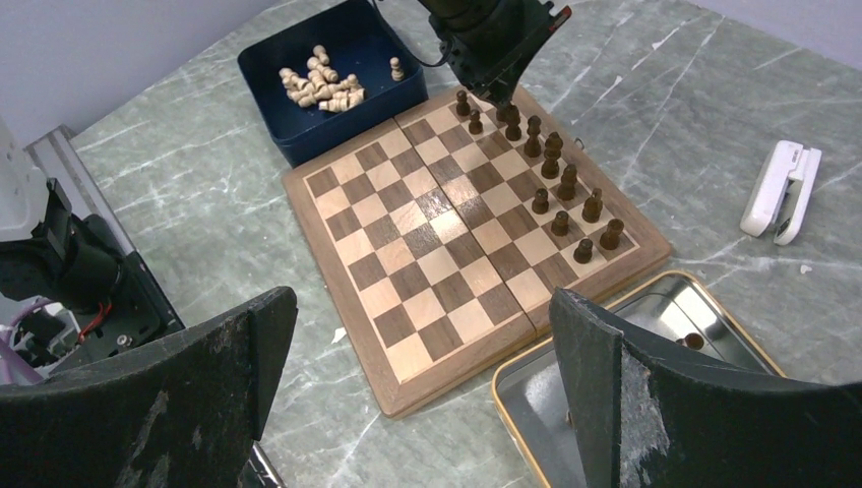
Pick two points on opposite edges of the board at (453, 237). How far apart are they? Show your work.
True size ≈ 28.8 cm
Opposite edges: (333, 300), (595, 164)
Size in the image = √((595 − 333)² + (300 − 164)²) = 295 px
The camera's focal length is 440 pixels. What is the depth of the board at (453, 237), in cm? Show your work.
Depth = focal length × true size ÷ size in the image = 440 × 28.8 ÷ 295 = 43.0 cm
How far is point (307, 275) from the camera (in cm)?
45.6
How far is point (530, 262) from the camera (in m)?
0.399
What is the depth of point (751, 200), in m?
0.408
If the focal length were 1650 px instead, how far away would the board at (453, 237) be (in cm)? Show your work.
Depth = focal length × true size ÷ size in the image = 1650 × 28.8 ÷ 295 = 161.1 cm
